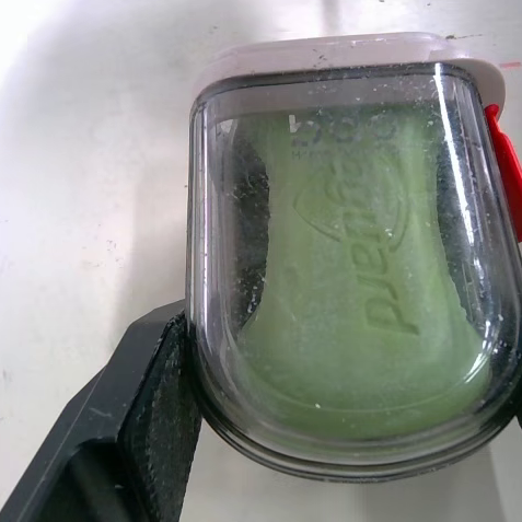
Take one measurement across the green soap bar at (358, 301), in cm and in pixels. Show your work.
Actual size ≈ 6.4 cm
Opposite edges: (345, 111), (369, 438)
Apparent size = √((369 - 345)² + (438 - 111)²) = 328 px
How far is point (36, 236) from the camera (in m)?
0.156
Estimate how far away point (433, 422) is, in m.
0.071
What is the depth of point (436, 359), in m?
0.073
